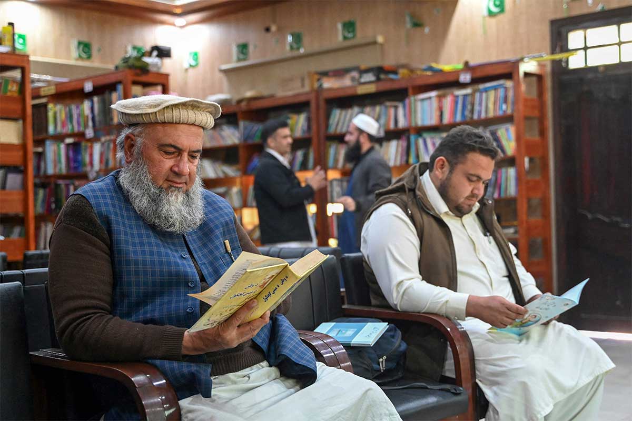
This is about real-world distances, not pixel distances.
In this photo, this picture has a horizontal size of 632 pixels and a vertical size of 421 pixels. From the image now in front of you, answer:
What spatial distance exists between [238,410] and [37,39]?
25.7 ft

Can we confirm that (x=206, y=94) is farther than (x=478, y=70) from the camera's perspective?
Yes

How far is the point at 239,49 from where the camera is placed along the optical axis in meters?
9.07

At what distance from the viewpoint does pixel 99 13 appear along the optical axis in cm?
903

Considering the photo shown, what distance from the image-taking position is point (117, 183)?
6.67 ft

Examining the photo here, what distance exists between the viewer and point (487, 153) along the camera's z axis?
2.86 meters

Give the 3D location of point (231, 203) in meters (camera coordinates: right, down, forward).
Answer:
(-0.93, -0.07, 7.94)

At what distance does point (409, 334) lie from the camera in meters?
2.67

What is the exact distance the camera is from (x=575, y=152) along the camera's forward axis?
20.4 ft

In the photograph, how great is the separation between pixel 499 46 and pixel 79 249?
5.67 meters

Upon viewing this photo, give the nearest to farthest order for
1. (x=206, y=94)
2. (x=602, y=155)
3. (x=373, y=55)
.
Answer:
(x=602, y=155)
(x=373, y=55)
(x=206, y=94)

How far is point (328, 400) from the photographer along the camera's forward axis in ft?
6.27

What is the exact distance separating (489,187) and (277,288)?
4.53 metres

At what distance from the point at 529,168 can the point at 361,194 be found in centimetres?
160

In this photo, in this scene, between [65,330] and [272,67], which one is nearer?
[65,330]

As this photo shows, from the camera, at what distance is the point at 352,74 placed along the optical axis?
23.8ft

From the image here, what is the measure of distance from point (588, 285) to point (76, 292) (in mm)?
5292

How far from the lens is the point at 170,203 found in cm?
200

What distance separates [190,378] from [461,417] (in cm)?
105

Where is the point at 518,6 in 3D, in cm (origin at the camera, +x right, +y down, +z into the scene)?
(186, -187, 655)

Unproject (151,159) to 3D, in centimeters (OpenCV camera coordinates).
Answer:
(-47, -14, 204)

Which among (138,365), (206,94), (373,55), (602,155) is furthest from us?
(206,94)

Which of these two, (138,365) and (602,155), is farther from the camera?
(602,155)
